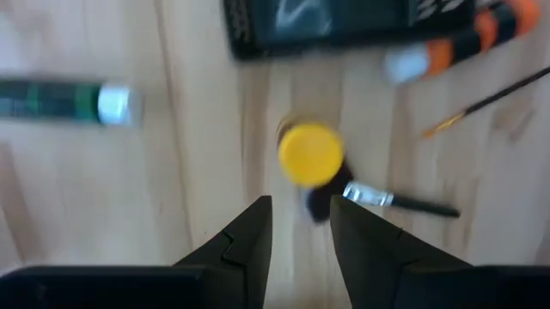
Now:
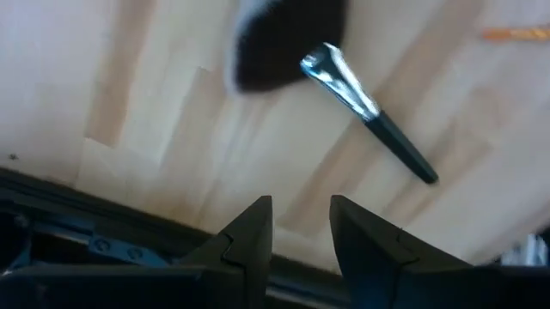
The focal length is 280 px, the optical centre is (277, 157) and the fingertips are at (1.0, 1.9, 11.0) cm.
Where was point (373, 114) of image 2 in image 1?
[390, 200]
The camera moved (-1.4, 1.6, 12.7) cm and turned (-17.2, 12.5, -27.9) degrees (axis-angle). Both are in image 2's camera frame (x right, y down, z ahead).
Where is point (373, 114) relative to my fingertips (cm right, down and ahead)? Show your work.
Same point in image 1: (390, 200)
Lens distortion: small
Without the rotation = (390, 200) rotated by (17.2, -12.5, 27.9) degrees = (313, 149)
Shift in x = 313 − 373 = -60 px
Pixels from centre = 313 − 277 = 36 px
Depth = (focal length × move right − pixels from centre × move ahead) / shift = (280 × (-1.4) − 36 × 12.7) / (-60) = (-392 − 457.2) / (-60) = -849.2 / (-60) = 14.2 cm
Right of the camera = (x − centre x) × depth / focal length = (373 − 277) × 14.2 / 280 = 4.9 cm
Down from the camera = (y − centre y) × depth / focal length = (114 − 157) × 14.2 / 280 = -2.2 cm
Offset = (right, down, depth) − fingertips = (4.9, -2.2, 14.2) − (1.0, 1.9, 11.0) = (3.9, -4.1, 3.2) cm
Would closing now pinch that exact spot? no
